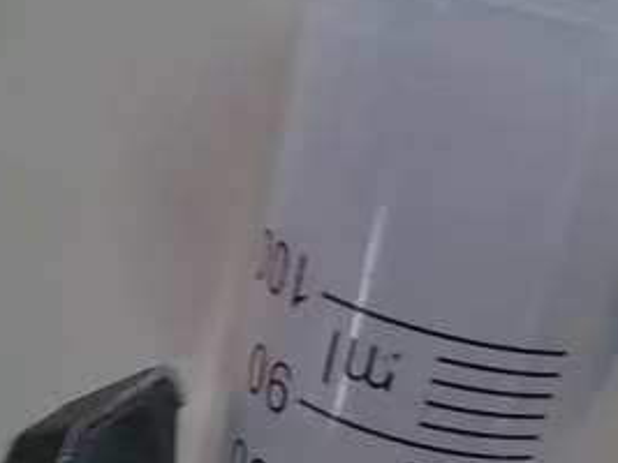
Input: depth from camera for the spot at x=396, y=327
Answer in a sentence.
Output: From where the picture was taken, the spot at x=396, y=327 is about 0.080 m away.
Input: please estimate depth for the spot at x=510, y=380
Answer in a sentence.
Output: The distance from the camera to the spot at x=510, y=380 is 0.081 m.
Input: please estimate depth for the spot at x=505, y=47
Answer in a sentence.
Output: The distance from the camera to the spot at x=505, y=47 is 0.076 m.
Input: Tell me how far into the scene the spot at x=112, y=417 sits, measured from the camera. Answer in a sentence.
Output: The depth at the spot at x=112, y=417 is 0.084 m.
